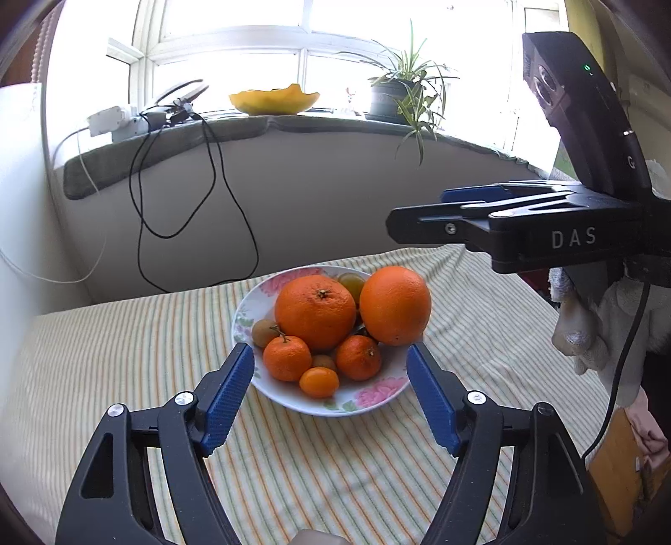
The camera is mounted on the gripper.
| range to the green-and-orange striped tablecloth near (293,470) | 15.0 cm |
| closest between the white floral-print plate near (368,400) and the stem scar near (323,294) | the white floral-print plate |
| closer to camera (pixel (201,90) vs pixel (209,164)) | pixel (209,164) |
